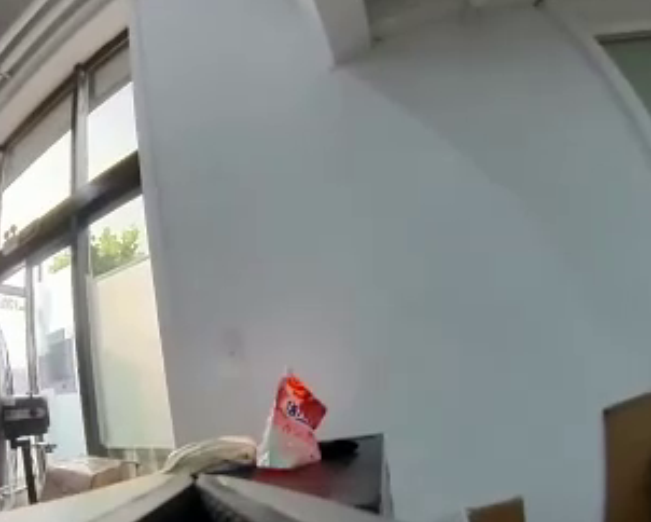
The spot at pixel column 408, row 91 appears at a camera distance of 1.40 meters.
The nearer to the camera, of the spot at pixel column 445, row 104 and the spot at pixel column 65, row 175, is the spot at pixel column 445, row 104.
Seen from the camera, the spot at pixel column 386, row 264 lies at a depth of 1.26 meters.
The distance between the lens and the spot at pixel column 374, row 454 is 0.71 meters.
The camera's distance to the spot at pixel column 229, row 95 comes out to 1.60 meters.
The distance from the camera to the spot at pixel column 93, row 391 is 1.67 meters.
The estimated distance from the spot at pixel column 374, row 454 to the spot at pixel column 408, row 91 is 1.36 meters.
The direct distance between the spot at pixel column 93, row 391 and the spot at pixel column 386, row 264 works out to 1.96 meters.
